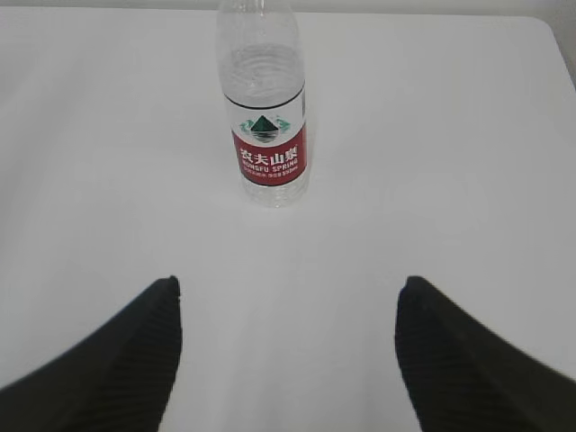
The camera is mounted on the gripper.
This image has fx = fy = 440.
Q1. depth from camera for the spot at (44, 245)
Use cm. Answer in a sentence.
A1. The spot at (44, 245) has a depth from the camera of 40.5 cm.

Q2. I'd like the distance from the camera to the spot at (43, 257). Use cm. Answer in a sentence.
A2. The estimated depth of the spot at (43, 257) from the camera is 39.7 cm.

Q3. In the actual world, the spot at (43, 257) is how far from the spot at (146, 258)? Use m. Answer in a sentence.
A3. The Euclidean distance from the spot at (43, 257) to the spot at (146, 258) measures 0.093 m.

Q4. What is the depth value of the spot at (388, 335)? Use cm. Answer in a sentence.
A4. The distance between the lens and the spot at (388, 335) is 33.7 cm.

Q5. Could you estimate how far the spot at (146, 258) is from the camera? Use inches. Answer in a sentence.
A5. The spot at (146, 258) is at a depth of 15.4 in.

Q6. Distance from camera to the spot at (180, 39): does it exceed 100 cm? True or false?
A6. False

